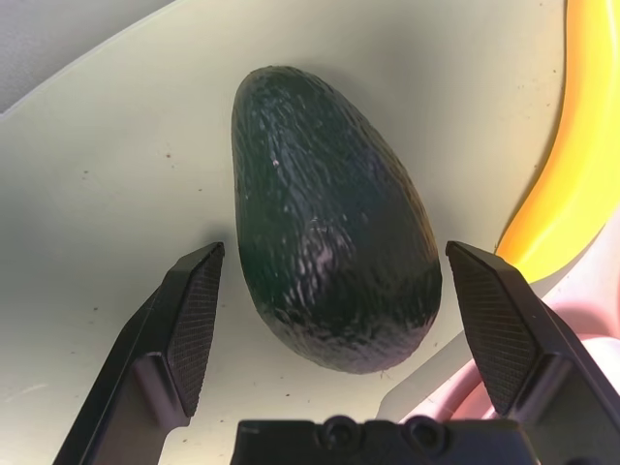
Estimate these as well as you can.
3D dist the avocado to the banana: 0.152 metres
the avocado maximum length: 0.092 metres
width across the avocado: 0.054 metres
